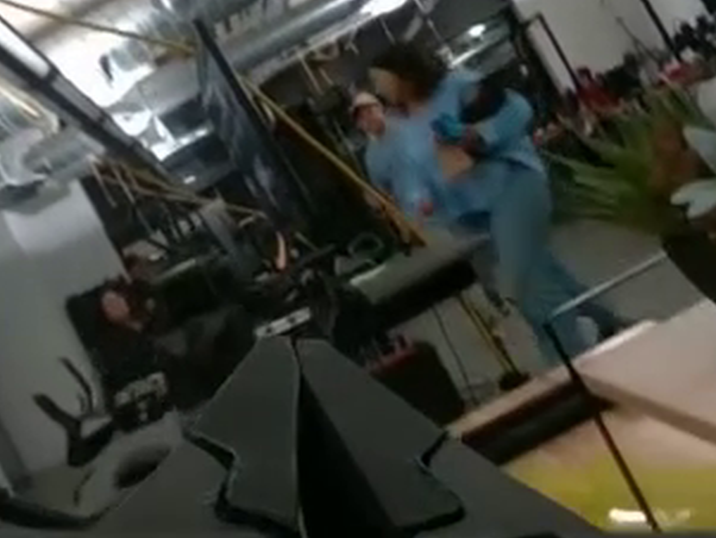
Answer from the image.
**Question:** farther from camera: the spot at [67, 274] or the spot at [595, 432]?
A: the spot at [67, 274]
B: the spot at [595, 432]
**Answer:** A

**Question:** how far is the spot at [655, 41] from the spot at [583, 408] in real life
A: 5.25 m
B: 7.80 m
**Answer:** A

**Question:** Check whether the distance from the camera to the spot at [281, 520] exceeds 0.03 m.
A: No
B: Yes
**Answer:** B

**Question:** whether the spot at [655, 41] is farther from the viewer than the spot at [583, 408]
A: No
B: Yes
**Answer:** B

